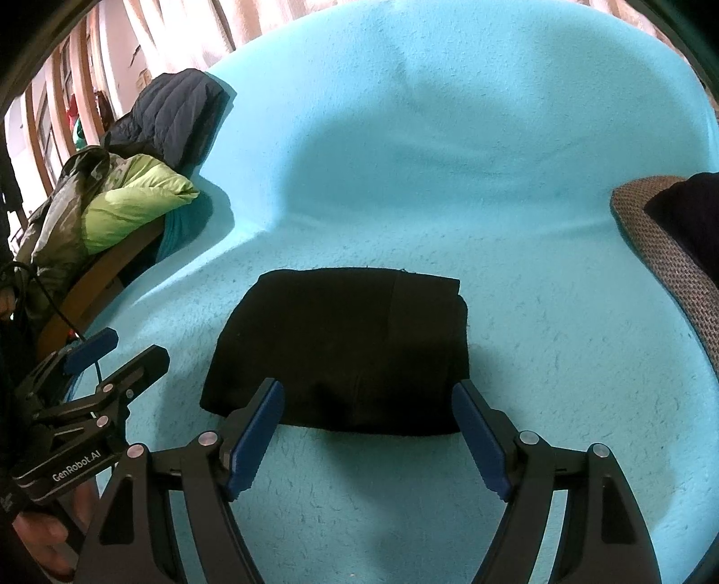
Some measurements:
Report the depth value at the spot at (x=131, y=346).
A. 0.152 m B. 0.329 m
B
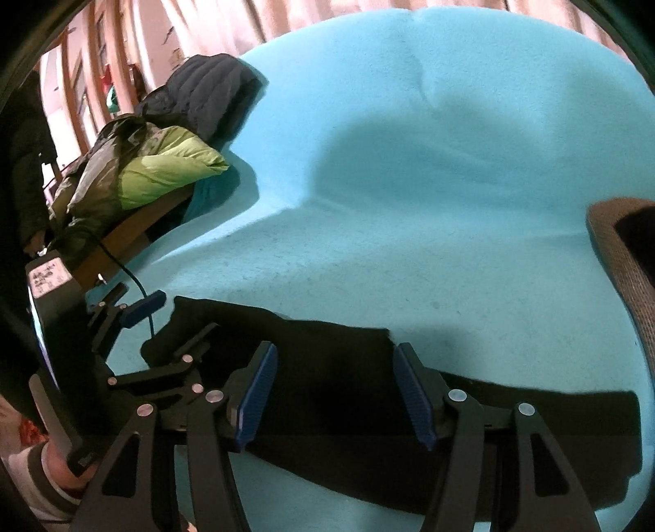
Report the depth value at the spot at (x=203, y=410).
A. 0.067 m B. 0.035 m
A
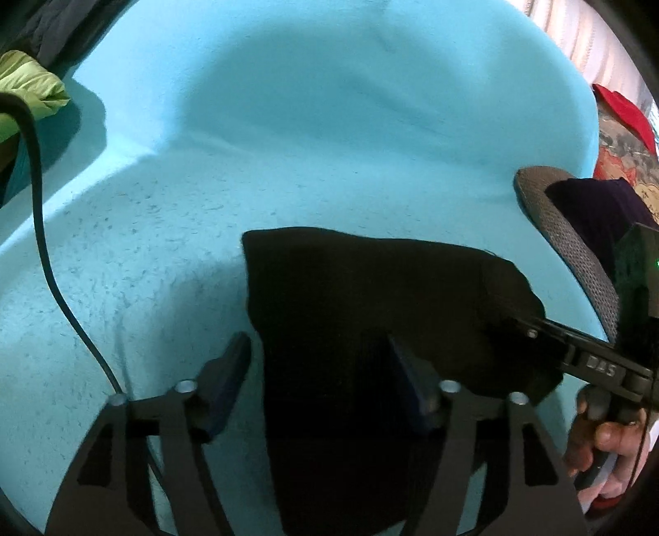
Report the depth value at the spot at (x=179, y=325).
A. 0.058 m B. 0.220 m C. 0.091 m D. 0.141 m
D
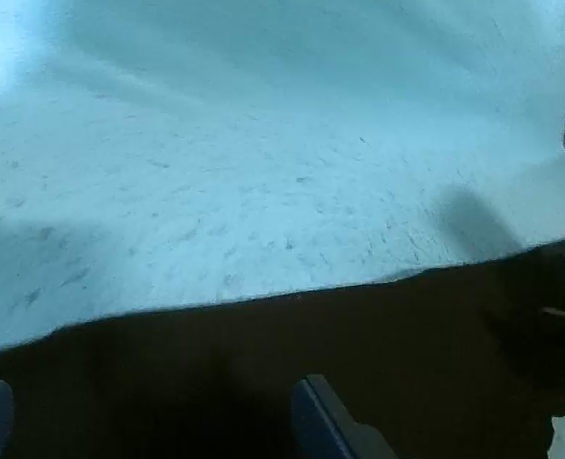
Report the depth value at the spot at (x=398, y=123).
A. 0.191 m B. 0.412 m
B
